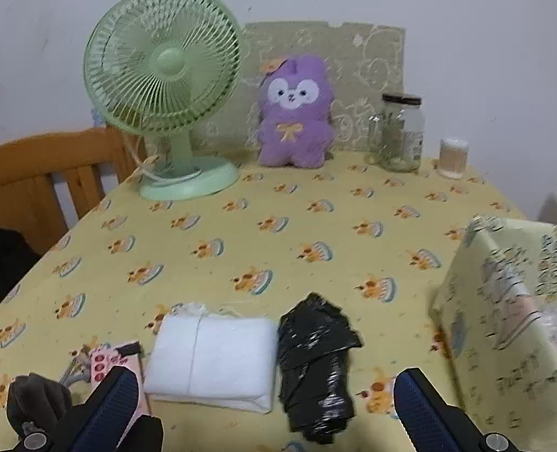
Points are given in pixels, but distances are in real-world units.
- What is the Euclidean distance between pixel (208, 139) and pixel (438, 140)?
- About 501 mm
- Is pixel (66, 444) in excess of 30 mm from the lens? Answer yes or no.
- Yes
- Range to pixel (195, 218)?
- About 444 mm
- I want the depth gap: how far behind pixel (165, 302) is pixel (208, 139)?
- About 416 mm
